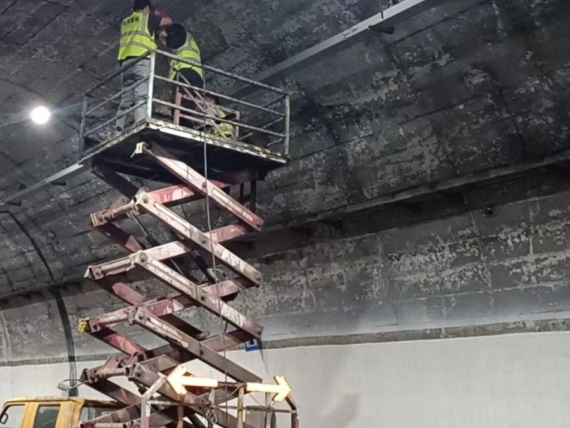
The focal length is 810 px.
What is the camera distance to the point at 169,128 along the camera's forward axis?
29.1 ft

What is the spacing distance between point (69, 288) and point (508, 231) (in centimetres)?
987

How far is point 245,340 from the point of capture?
978 cm

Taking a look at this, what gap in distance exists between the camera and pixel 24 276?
58.1ft

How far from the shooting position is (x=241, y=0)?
389 inches

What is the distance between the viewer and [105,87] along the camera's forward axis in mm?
12269

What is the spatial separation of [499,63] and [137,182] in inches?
229

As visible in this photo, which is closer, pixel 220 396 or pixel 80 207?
pixel 220 396

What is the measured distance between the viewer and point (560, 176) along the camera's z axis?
9.19 metres

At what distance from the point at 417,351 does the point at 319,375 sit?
171cm

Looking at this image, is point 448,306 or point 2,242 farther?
point 2,242

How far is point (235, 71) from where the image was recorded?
36.3 ft

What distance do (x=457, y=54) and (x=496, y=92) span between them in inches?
23.4

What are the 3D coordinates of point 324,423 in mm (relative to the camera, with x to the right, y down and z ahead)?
(535, 2874, 11268)

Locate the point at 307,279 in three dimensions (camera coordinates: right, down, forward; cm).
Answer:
(31, 97, 1213)

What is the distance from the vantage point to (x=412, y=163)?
33.8ft

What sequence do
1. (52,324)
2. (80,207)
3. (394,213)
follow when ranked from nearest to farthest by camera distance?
(394,213)
(80,207)
(52,324)

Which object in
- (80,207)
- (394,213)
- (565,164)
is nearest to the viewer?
(565,164)

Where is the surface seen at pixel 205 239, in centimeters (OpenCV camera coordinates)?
(-93, 29, 948)

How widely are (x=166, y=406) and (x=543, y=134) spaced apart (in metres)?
4.95

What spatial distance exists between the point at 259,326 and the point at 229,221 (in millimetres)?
1771

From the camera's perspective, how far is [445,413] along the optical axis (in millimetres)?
9961

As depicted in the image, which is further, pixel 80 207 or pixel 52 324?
pixel 52 324
